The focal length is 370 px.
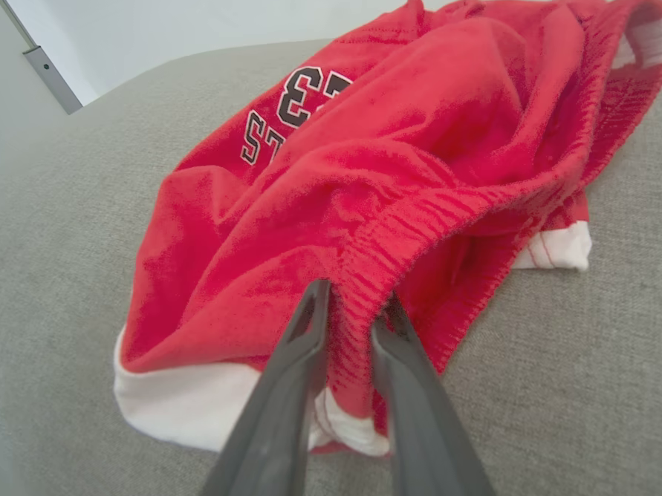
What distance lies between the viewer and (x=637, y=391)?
92mm

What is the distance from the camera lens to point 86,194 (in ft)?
0.98

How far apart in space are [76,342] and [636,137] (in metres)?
0.28

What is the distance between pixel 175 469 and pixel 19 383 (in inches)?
4.47

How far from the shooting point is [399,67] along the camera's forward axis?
13.7 cm

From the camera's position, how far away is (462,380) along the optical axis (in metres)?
0.11

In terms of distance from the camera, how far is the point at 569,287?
0.385 ft

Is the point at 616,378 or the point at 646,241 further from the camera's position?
the point at 646,241

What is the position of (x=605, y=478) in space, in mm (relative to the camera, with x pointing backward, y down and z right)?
(-82, 60, 72)

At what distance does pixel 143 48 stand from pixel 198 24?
19.9cm

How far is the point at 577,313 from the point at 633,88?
10.2 centimetres

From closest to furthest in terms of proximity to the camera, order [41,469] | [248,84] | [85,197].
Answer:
[41,469]
[85,197]
[248,84]

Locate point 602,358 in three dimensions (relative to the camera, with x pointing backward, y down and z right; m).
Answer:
(-0.100, 0.034, 0.084)

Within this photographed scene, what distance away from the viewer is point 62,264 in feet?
0.79

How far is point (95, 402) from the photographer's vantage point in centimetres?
15.7

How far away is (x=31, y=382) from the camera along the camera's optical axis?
17.8 centimetres

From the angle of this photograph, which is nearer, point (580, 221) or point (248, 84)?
point (580, 221)
